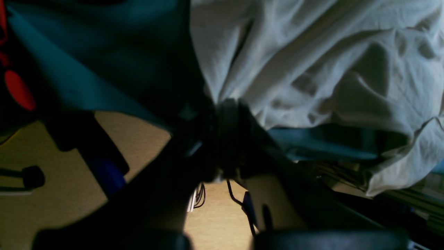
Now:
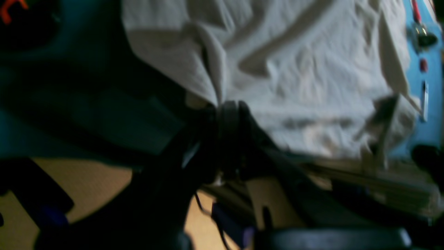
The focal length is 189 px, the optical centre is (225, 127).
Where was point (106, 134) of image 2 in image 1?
[168, 104]
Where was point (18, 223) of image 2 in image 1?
[69, 184]
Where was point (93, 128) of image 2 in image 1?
[157, 96]
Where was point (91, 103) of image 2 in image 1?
[157, 70]
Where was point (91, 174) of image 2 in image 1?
[131, 149]
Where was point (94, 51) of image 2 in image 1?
[166, 18]
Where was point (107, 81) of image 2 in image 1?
[174, 50]
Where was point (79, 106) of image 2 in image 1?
[147, 72]
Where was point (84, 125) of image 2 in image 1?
[150, 91]
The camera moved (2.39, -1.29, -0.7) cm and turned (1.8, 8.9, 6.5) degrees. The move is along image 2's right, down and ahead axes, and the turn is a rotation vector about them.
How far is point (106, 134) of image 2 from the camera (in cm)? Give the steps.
In image 1: (168, 104)
Lens distortion: small
Without the rotation = (168, 104) rotated by (-1.8, -8.9, -6.5) degrees = (132, 117)
Disparity in x = 132 − 106 = 26 px
Pixels from centre = 132 − 225 = -93 px
Depth = (focal length × move right − pixels from centre × move ahead) / disparity = (189 × 2.39 − (-93) × (-0.7)) / 26 = (451.71 − 65.1) / 26 = 386.61 / 26 = 14.9 cm
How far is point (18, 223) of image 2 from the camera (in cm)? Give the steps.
In image 1: (69, 184)
Lens distortion: too large to triangulate
Depth by eye ≈ 64.6 cm
